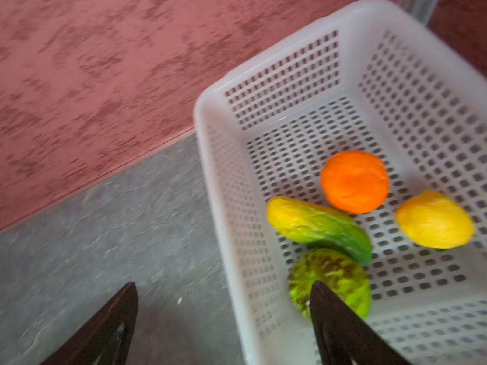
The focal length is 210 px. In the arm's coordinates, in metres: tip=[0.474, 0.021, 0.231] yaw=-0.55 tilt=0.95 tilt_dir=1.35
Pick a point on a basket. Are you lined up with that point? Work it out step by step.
Basket: at (279, 79)
Going straight down, the gripper lands at: (288, 283)
Error right in the picture ≈ 0.029 m, after correcting for the viewing angle (in raw pixels, the point is left of the landing spot)
Error up in the picture ≈ 0.256 m
Picture right, in the arm's axes = (cos(yaw), sin(yaw)) = (cos(-0.55), sin(-0.55)) = (0.853, -0.523)
Picture up, in the arm's axes = (-sin(yaw), cos(yaw)) = (0.523, 0.853)
Move = error right * picture right + error up * picture up = 0.029 * (0.853, -0.523) + 0.256 * (0.523, 0.853) = (0.159, 0.203) m
New position = tip + move = (0.474, 0.021) + (0.159, 0.203) = (0.633, 0.224) m
Length of the move = sqrt(0.159^2 + 0.203^2) = 0.258 m
Lined up (within 0.02 m)? 0.258 >= 0.02, so no
